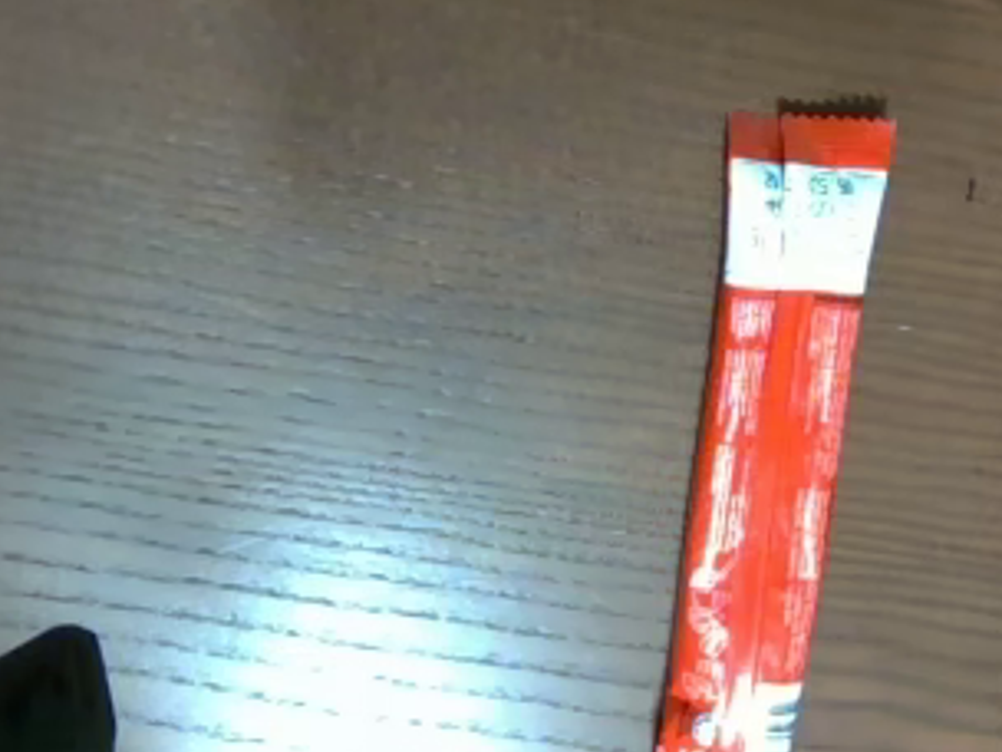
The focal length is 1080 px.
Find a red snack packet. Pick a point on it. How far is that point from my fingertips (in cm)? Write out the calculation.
Where the fingertips would meet: pixel (544, 690), depth ≈ 9.5 cm
Red snack packet: pixel (805, 156), depth ≈ 21.4 cm
Forward = object depth − fingertip depth = 21.4 − 9.5 = 11.9 cm
Right of the fingertips ≈ 5.1 cm
Down from the fingertips ≈ -6.4 cm
Total distance = √(forward² + right² + down²) = √(11.9² + 5.1² + (-6.4)²) = 14.4 cm
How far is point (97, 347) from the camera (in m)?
0.203
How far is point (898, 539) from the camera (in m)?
0.239
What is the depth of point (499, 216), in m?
0.210
